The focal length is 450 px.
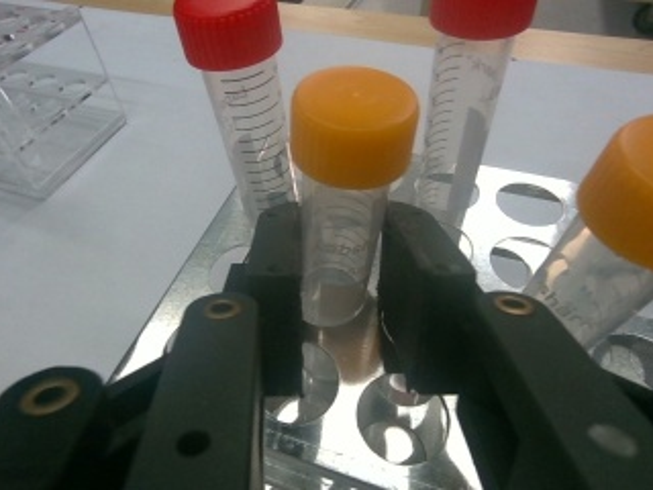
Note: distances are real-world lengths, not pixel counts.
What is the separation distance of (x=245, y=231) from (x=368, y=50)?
269 millimetres

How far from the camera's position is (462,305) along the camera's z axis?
0.08 meters

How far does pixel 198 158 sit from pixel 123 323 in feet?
0.38

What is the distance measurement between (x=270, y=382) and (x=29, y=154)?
0.24 meters

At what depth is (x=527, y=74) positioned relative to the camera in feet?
1.03

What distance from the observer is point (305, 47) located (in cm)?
35.0

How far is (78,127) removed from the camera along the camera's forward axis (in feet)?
0.90

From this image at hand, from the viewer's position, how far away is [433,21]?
0.09m

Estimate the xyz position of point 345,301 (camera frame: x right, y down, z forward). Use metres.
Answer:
(0.004, 0.013, 0.102)

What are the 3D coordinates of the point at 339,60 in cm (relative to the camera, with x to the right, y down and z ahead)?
(1.0, -14.0, 33.5)

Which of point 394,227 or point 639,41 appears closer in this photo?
point 394,227

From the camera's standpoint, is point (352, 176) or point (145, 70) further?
point (145, 70)

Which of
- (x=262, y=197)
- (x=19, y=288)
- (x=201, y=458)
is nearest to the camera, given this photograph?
(x=201, y=458)

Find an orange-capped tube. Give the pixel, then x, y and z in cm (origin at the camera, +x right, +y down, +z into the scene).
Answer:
(352, 127), at (0.4, -1.9, 7.2)

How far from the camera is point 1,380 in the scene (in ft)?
0.57

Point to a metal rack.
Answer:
[529, 205]

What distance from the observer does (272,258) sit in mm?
83

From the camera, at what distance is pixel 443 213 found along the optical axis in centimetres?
13.0
